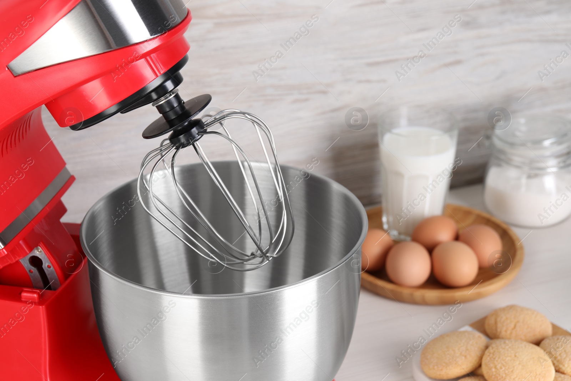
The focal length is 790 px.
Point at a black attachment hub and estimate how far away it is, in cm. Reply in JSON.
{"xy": [175, 114], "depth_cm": 57.3}
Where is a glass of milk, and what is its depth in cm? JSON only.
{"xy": [415, 165], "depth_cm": 87.1}
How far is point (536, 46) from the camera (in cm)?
94.3
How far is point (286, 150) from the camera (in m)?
0.901
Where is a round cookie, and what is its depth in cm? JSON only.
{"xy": [518, 324], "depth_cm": 71.4}
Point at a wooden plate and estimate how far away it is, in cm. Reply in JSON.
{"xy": [433, 285], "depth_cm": 81.8}
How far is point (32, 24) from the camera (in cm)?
52.9
